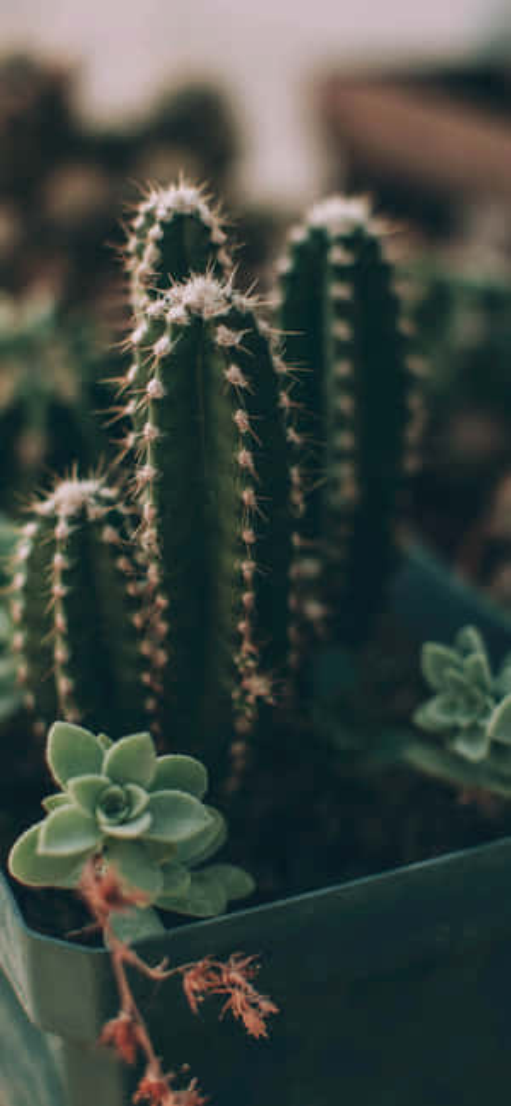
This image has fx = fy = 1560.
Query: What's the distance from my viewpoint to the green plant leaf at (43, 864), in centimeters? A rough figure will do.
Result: About 30 cm.
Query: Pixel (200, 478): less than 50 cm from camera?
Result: Yes.
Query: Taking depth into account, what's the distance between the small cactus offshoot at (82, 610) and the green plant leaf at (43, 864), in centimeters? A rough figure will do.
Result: About 6 cm.
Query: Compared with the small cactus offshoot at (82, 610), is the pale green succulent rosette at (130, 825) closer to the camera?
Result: Yes.
